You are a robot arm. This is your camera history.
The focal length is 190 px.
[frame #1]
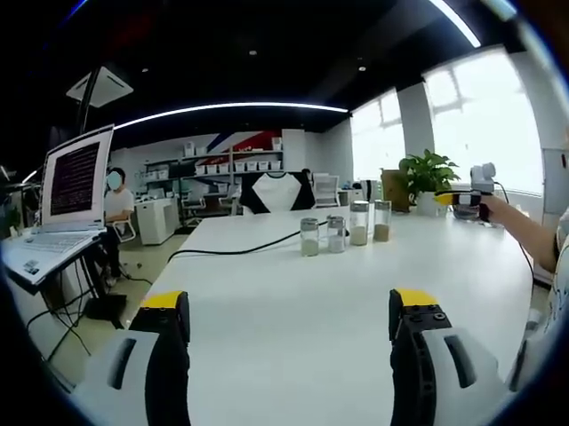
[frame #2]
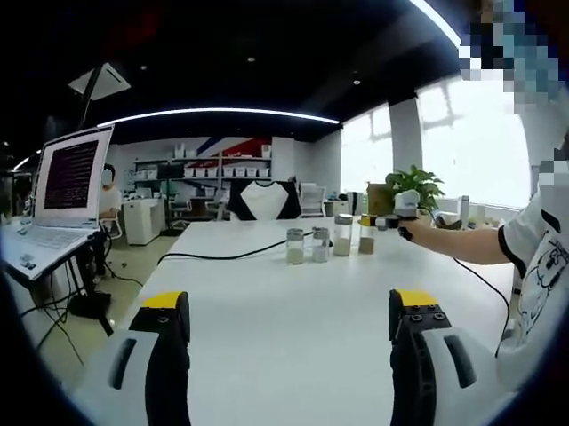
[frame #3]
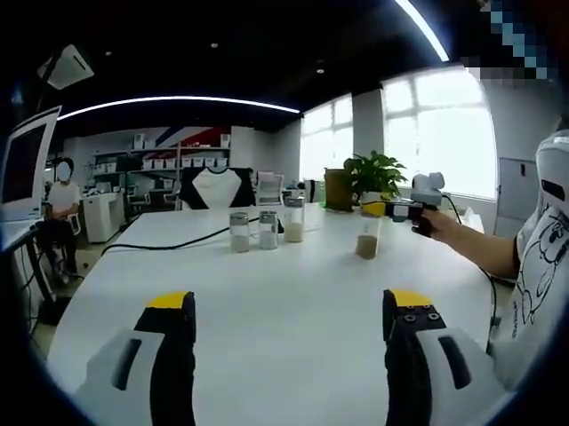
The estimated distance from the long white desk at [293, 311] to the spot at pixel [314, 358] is 0.09 m.
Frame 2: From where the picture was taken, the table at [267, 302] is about 0.31 m away.
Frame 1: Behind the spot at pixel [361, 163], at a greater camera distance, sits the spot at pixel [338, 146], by 0.82 m.
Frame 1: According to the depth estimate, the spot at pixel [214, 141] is 4.95 m from the camera.
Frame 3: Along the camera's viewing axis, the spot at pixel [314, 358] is 0.15 m out.
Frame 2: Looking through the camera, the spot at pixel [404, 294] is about 0.09 m away.
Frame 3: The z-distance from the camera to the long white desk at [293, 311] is 0.23 m.
